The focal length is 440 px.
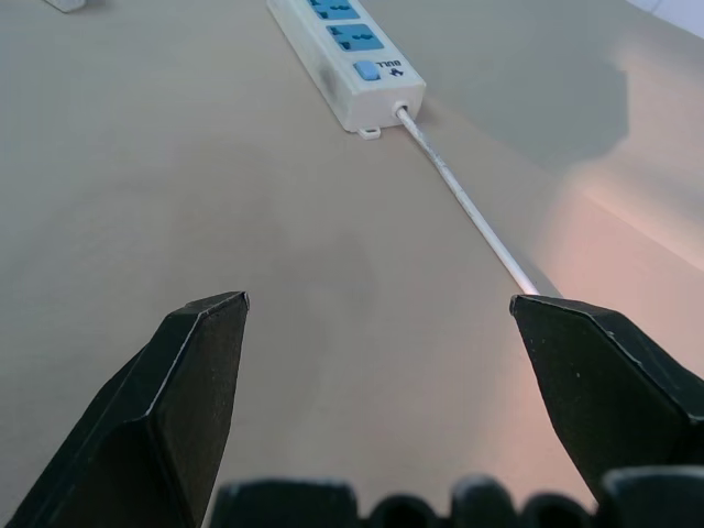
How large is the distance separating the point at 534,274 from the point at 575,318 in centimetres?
21.4

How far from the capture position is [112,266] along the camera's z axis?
217 mm

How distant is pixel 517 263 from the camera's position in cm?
27.9

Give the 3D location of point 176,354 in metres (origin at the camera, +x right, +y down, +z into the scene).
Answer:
(-0.026, 0.014, 0.067)

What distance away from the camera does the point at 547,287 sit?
0.27 meters

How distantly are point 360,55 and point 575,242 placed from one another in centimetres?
20.1

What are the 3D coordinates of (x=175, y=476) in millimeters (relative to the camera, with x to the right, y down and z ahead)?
(-25, 31, 62)

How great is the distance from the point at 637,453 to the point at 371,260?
0.19m

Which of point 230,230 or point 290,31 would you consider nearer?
point 230,230

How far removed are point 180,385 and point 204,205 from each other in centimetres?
20.2

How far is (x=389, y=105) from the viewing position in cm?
30.3

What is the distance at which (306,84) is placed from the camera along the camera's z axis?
1.110ft

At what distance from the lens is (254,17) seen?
37.9cm

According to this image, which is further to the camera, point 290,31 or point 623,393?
point 290,31

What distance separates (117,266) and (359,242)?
13.1 cm

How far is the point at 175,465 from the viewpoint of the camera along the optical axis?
62 millimetres

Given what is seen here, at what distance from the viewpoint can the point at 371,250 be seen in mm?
258

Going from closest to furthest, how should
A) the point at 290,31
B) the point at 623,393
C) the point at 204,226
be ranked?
the point at 623,393
the point at 204,226
the point at 290,31

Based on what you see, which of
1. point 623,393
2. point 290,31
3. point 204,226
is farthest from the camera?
point 290,31

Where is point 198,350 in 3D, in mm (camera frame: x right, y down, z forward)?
(-24, 14, 72)

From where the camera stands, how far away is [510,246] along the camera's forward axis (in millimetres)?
287

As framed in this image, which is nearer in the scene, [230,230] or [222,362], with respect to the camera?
[222,362]
